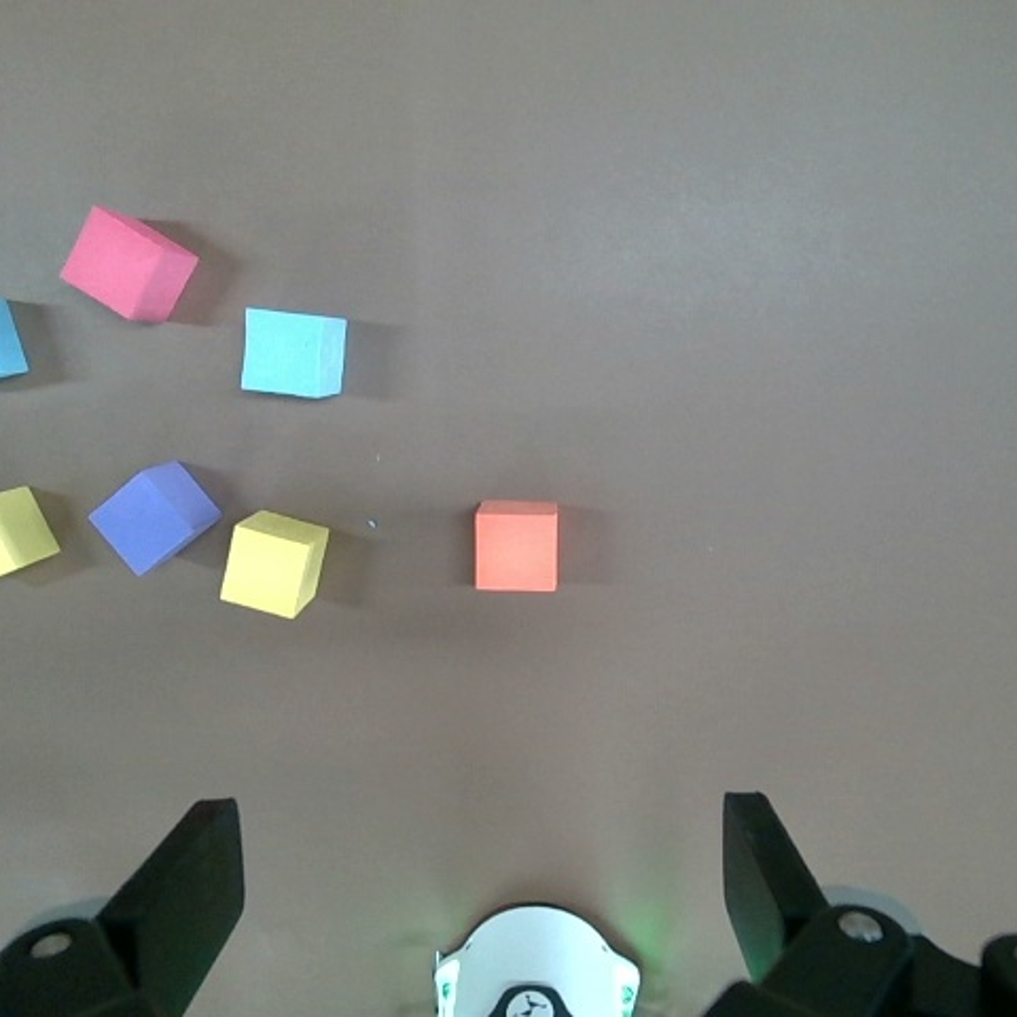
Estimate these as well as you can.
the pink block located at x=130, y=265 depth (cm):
59.3
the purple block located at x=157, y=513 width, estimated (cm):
8.0
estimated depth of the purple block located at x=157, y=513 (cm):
62.9
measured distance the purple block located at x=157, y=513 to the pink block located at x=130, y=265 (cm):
18.4
